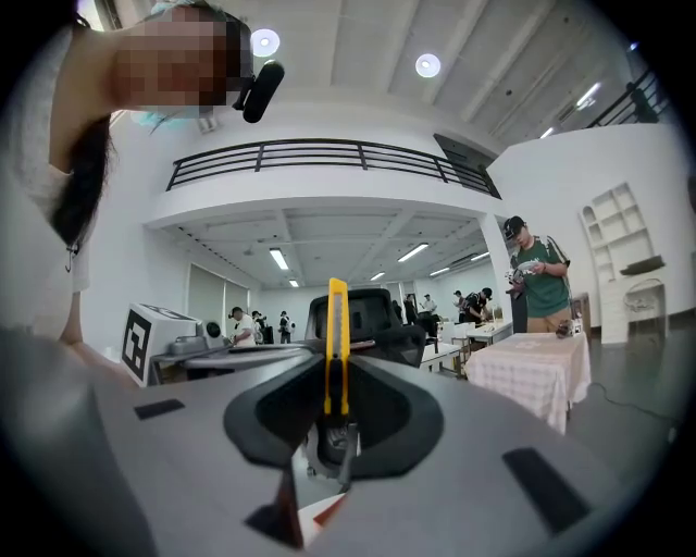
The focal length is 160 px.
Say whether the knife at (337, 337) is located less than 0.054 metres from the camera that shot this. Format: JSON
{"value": false}

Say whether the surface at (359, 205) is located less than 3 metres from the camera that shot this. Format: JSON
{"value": true}

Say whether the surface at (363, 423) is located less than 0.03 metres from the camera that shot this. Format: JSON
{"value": false}

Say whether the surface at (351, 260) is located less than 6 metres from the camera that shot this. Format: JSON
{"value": true}

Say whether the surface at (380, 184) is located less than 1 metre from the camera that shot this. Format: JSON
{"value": false}

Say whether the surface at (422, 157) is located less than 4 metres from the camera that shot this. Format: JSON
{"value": true}

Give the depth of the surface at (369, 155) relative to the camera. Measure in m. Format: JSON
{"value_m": 2.24}

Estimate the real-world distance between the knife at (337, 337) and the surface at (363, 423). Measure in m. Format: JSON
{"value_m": 0.06}

